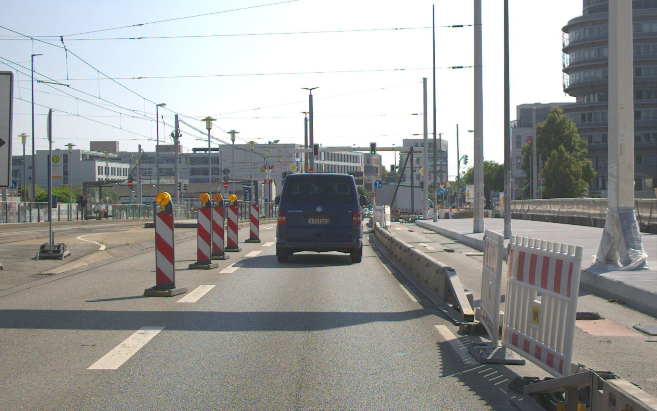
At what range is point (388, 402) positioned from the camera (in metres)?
8.48

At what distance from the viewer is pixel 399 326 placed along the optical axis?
42.8ft

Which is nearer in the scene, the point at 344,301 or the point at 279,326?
the point at 279,326

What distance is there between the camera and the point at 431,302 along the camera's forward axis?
15496mm

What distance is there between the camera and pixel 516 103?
3453cm

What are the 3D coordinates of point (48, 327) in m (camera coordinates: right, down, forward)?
(-3.02, 1.36, 12.74)

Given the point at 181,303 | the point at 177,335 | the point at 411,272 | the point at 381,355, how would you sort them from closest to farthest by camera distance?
1. the point at 381,355
2. the point at 177,335
3. the point at 181,303
4. the point at 411,272

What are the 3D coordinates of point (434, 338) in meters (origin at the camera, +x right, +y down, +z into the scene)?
(1.11, 1.39, 11.98)

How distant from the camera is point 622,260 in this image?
69.9ft

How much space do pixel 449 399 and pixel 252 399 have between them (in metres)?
1.44

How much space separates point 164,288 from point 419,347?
6511 millimetres

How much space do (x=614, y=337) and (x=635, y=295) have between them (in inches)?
193

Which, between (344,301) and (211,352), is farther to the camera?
(344,301)

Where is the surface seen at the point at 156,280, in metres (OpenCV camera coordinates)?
(-2.77, 1.28, 19.13)

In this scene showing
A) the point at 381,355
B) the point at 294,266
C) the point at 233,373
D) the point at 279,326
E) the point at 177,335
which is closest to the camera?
the point at 233,373

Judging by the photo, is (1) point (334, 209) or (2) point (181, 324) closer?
(2) point (181, 324)

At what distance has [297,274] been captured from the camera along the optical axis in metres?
21.2

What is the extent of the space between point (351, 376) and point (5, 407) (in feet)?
9.20

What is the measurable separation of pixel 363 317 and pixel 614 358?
406cm

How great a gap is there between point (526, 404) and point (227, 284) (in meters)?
11.0

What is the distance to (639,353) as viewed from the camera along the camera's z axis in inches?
435

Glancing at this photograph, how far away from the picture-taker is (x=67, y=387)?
8.91 m

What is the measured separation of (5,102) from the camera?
20.2 metres
